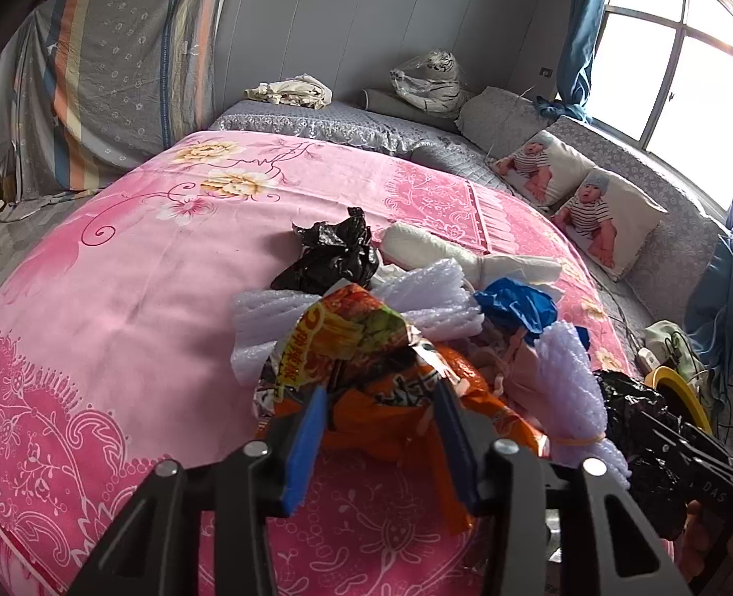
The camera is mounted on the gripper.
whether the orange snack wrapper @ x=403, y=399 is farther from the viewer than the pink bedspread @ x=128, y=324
No.
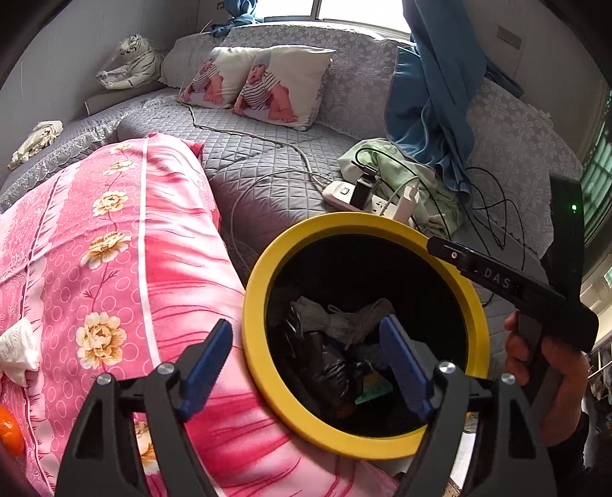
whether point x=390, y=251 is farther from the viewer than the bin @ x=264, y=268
Yes.
